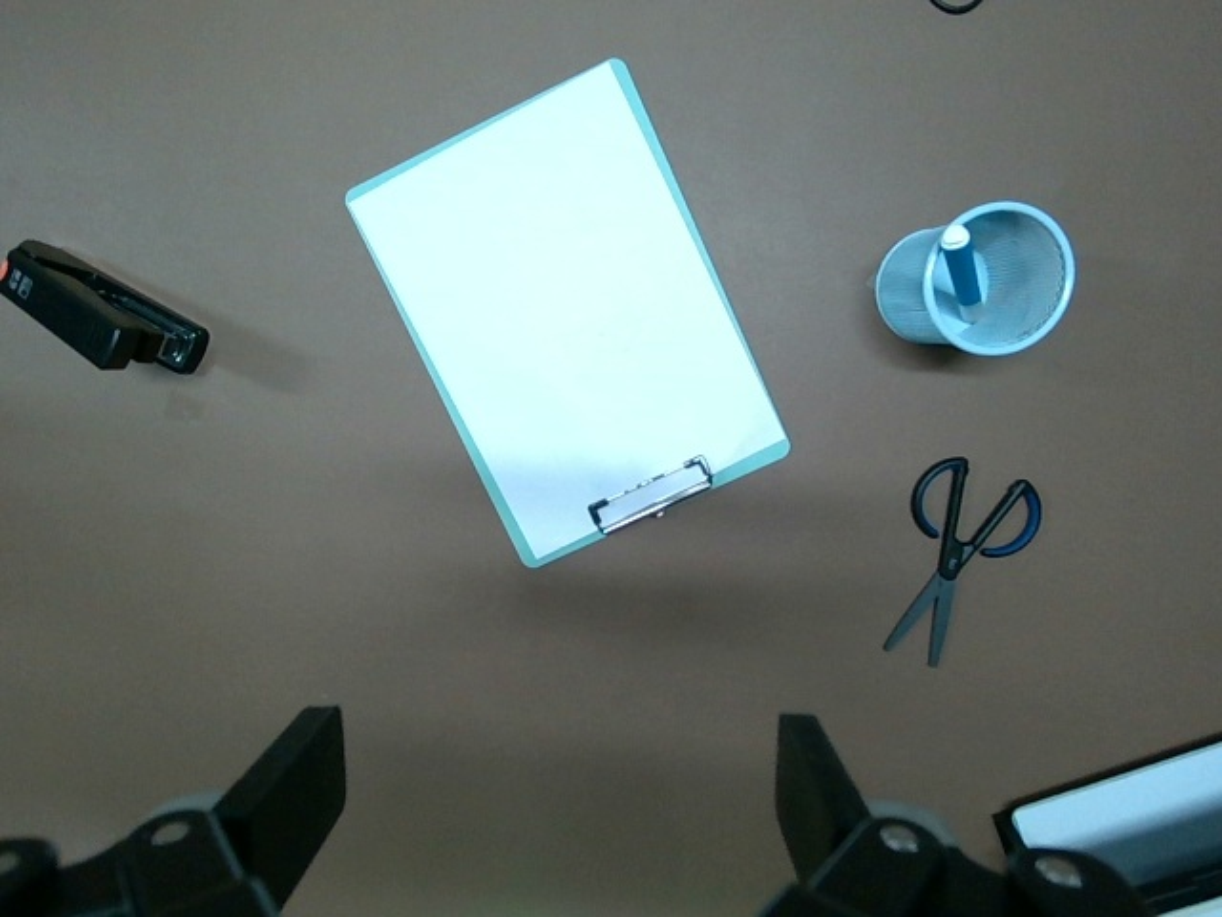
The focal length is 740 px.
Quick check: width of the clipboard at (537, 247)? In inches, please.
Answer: Something like 9 inches.
